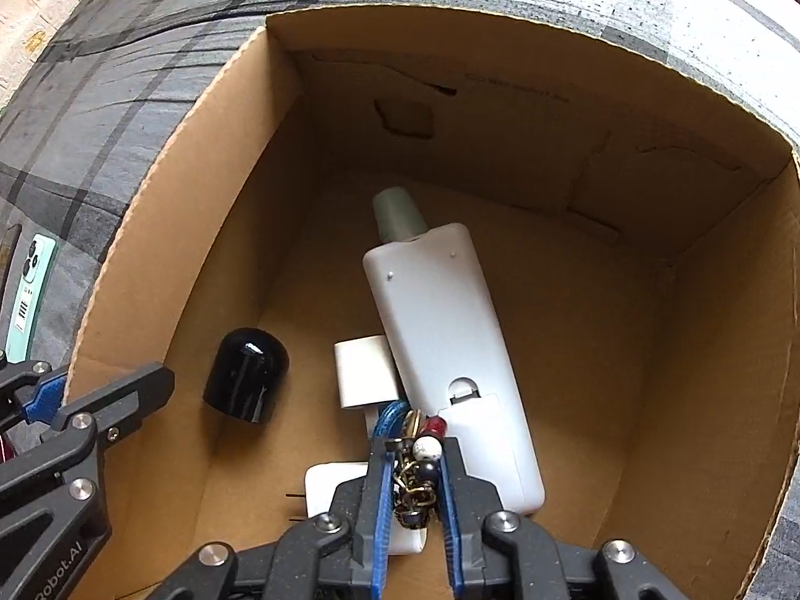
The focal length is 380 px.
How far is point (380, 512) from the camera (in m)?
0.08
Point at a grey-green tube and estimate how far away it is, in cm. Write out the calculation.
Pixel: (400, 214)
Edge pixels: (376, 220), (419, 209)
Span in pixels = √((419 − 376)² + (220 − 209)²) = 44 px
True span ≈ 2.1 cm
Depth = focal length × true span / span in pixels = 380 × 2.1 / 44 = 18.1 cm
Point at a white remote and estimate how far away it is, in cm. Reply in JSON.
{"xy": [446, 356], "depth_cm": 14.7}
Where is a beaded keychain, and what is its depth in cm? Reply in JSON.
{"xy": [419, 473], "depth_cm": 10.1}
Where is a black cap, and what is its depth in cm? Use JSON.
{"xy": [246, 377], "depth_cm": 16.1}
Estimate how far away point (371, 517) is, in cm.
7.9
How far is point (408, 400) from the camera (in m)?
0.15
